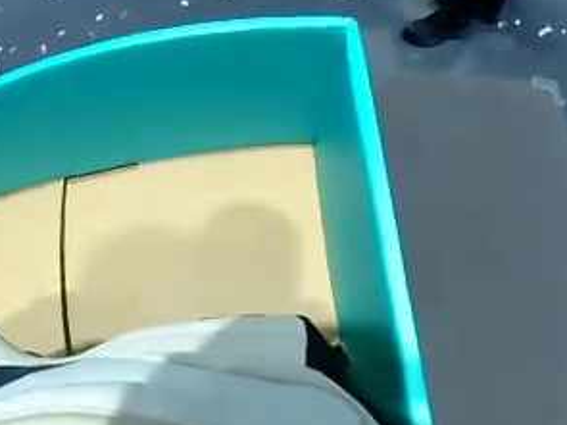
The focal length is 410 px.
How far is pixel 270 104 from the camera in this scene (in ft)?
0.886

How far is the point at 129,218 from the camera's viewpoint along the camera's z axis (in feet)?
1.003

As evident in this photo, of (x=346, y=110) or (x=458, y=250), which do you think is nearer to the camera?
(x=346, y=110)

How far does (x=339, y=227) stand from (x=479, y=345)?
15.8cm

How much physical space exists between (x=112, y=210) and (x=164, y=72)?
0.130 m

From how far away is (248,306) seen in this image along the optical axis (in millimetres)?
287

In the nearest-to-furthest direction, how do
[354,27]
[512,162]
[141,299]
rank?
1. [354,27]
2. [141,299]
3. [512,162]

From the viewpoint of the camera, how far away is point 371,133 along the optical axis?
183 millimetres

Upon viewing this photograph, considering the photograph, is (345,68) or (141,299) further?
(141,299)

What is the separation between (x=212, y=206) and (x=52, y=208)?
14.4 centimetres

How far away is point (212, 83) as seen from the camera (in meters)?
0.241

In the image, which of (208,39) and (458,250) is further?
(458,250)

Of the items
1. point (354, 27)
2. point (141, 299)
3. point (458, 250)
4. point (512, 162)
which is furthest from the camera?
point (512, 162)

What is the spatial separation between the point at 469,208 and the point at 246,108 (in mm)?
203

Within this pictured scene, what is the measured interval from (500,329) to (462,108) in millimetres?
212

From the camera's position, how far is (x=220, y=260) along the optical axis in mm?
297

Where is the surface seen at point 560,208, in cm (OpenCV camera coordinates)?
(26.3, -1.4, 33.0)

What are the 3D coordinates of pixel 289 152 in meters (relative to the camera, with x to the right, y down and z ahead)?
(0.003, -0.048, 0.326)

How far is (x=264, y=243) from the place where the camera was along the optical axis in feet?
0.989

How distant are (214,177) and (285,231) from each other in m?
0.071

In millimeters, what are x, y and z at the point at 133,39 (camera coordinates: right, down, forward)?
(-86, -95, 199)

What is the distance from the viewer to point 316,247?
302mm

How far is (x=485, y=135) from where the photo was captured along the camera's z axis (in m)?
0.351
